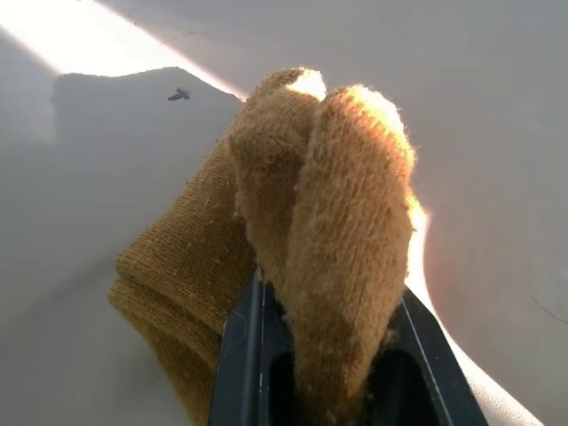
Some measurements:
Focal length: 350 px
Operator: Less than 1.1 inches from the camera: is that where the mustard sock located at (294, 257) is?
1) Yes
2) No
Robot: 2)
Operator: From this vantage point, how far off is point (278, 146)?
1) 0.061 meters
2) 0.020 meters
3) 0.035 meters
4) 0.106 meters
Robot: 1)
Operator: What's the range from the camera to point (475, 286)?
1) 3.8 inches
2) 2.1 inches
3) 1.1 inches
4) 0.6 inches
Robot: 1)
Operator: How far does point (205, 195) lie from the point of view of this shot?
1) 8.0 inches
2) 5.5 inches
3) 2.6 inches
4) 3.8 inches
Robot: 4)
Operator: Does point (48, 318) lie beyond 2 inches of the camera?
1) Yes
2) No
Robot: 1)
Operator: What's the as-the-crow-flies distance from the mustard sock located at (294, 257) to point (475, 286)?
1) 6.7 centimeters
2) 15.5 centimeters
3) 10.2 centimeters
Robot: 1)
